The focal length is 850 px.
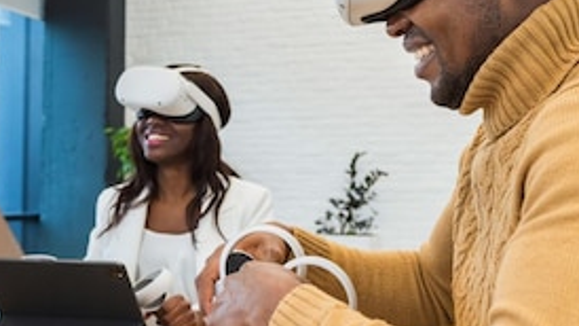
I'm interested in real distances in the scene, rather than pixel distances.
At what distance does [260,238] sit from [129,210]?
5.07 feet

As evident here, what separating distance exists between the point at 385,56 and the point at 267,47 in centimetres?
87

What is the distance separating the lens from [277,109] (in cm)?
601

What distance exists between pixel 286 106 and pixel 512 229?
16.8ft

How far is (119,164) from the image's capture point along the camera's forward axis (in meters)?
6.06

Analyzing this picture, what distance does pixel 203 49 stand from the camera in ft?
20.5

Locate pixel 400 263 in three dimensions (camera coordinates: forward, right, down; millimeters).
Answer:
(1370, 180, 163)

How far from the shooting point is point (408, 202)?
5.68m

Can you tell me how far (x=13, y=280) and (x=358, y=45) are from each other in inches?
174

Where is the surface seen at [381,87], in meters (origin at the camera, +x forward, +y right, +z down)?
(5.79, 0.63, -0.51)

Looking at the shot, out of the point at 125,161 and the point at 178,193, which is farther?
the point at 125,161

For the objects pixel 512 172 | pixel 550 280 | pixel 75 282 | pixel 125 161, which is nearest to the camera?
pixel 550 280

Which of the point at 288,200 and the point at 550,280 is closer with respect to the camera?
the point at 550,280

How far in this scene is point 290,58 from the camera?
19.7 ft

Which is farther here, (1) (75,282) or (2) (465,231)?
(1) (75,282)

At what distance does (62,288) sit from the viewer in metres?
1.64

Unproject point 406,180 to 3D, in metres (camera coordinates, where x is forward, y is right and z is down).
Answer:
(5.70, 0.79, 0.12)

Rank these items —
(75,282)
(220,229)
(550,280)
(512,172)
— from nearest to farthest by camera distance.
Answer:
(550,280) < (512,172) < (75,282) < (220,229)

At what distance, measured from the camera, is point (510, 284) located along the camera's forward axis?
2.32ft

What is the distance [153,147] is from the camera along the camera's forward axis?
2.67 m

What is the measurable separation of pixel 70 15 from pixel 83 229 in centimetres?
156

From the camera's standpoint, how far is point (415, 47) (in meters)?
1.08

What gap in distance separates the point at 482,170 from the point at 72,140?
17.6 ft
